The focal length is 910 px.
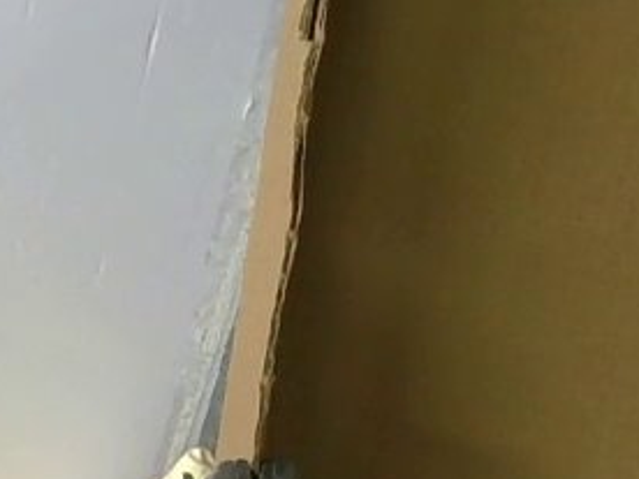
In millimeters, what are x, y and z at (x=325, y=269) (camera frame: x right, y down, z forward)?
(1, 6, 179)

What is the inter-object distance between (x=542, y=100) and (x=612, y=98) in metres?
0.015

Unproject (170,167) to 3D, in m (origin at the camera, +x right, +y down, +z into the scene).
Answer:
(-0.090, -0.042, 0.548)

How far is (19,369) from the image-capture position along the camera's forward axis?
1.841ft

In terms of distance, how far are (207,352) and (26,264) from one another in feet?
0.451

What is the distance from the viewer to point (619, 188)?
19.4 centimetres

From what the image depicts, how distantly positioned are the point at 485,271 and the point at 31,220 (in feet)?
1.303

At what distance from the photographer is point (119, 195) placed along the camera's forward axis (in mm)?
543

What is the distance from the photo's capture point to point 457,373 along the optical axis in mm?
189

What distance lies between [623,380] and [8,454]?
486mm

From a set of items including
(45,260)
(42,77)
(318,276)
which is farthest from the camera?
(45,260)

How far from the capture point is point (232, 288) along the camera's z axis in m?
0.597

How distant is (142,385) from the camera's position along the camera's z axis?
0.600 meters

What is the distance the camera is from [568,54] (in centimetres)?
19.1

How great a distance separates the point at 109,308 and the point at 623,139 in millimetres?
427

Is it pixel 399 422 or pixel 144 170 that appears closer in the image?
pixel 399 422

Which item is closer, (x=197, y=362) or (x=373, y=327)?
(x=373, y=327)

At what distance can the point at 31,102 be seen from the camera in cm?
50.6

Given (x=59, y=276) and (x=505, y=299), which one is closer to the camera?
(x=505, y=299)

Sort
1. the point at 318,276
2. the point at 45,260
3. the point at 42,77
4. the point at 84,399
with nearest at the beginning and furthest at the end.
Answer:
the point at 318,276 → the point at 42,77 → the point at 45,260 → the point at 84,399

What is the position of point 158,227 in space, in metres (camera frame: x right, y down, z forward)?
(-0.100, -0.006, 0.560)

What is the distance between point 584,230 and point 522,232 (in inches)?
0.54

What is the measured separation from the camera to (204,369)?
24.16 inches
